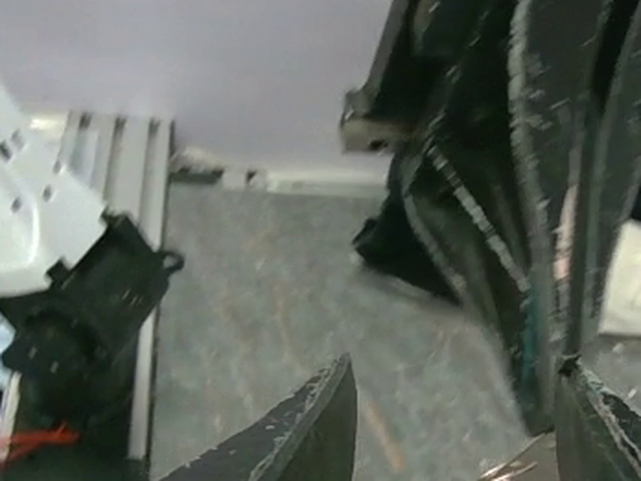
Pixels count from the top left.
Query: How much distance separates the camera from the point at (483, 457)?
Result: Roughly 568 mm.
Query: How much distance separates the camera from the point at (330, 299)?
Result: Roughly 663 mm.
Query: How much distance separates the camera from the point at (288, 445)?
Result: Roughly 100 mm.
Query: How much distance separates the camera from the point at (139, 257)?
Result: Roughly 492 mm.
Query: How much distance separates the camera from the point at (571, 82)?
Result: Roughly 172 mm.
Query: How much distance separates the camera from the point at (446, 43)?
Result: Roughly 191 mm.
